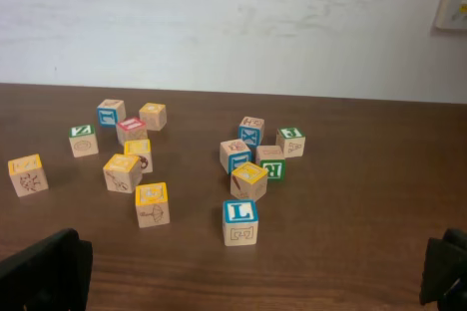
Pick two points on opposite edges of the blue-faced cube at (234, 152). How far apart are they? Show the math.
Real size: about 3.8 cm
Endpoints: (221, 161), (246, 145)
Size in pixels = sqrt((246 - 221)^2 + (161 - 145)^2) = 30 px
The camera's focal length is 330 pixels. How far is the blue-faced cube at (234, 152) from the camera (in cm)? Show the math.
Distance = focal length * real size / size in pixels = 330 * 3.8 / 30 = 41.8 cm
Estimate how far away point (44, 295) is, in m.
0.075
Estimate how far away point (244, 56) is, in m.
0.612
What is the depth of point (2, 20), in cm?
58.0
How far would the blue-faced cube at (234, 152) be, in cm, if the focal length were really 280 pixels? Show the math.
Distance = focal length * real size / size in pixels = 280 * 3.8 / 30 = 35.5 cm
